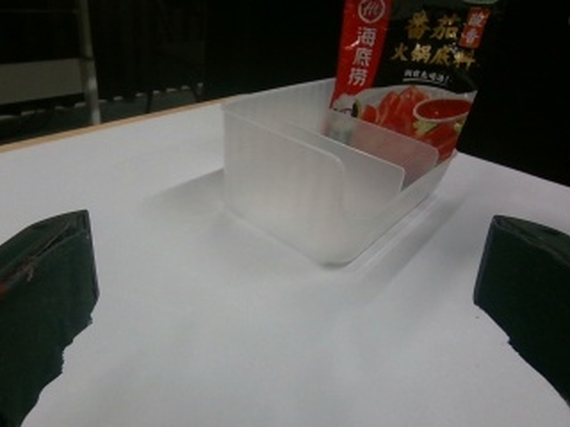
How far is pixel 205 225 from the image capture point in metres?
0.322

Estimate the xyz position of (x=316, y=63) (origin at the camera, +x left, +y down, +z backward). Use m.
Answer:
(-0.109, -0.543, -1.404)

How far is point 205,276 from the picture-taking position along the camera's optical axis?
26.9 centimetres

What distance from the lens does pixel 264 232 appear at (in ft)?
1.066

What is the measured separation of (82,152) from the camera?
396 millimetres

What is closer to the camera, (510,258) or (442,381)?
(510,258)

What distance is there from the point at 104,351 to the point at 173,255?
3.57 inches

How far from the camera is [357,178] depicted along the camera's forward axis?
0.341 m

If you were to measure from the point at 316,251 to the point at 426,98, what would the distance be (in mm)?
205

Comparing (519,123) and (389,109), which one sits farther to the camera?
(519,123)

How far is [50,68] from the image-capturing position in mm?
1526

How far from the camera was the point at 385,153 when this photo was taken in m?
0.409

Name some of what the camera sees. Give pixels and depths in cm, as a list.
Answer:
- container (317, 178): 26.5 cm
- pouch (407, 80): 39.4 cm

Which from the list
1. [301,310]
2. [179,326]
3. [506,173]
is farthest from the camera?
[506,173]

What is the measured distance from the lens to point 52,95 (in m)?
1.583

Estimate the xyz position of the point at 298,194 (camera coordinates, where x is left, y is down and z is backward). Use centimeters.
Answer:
(-0.9, -1.4, -28.3)

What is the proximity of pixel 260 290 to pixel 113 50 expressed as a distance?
7.735 ft

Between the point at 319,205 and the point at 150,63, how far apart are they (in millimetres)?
2445
